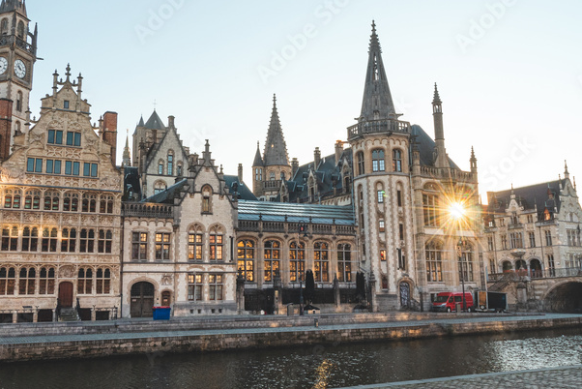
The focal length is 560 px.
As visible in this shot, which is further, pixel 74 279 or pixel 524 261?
pixel 524 261

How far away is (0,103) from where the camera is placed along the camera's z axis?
1632 inches

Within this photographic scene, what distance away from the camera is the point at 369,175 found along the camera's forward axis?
57219 millimetres

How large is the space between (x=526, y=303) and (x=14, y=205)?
52.2 meters

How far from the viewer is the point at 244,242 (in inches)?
1973

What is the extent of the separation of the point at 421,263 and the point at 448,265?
3644 millimetres

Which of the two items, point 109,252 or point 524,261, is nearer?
point 109,252

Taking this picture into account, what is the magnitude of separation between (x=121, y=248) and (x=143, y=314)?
207 inches

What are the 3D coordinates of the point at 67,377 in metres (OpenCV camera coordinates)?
(-8.62, 7.05, 21.17)

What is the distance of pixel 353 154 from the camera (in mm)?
59153

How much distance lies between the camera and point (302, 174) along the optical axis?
78889 mm

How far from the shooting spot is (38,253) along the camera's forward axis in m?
37.4

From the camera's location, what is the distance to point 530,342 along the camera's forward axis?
3640cm

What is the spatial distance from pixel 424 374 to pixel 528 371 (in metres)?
4.53

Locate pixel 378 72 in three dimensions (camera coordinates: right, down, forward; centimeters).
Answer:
(930, -1315, 6103)

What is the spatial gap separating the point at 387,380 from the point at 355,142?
3986 cm

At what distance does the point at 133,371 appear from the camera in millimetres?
22993

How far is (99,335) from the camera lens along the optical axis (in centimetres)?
2834

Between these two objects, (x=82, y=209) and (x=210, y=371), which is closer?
(x=210, y=371)

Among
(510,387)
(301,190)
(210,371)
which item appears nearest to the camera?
(510,387)

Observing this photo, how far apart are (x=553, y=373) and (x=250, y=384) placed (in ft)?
32.5

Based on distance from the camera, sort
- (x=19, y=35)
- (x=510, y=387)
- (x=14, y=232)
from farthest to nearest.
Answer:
(x=19, y=35) → (x=14, y=232) → (x=510, y=387)

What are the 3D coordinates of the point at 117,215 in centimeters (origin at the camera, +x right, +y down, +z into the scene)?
(-1285, 154, 4074)
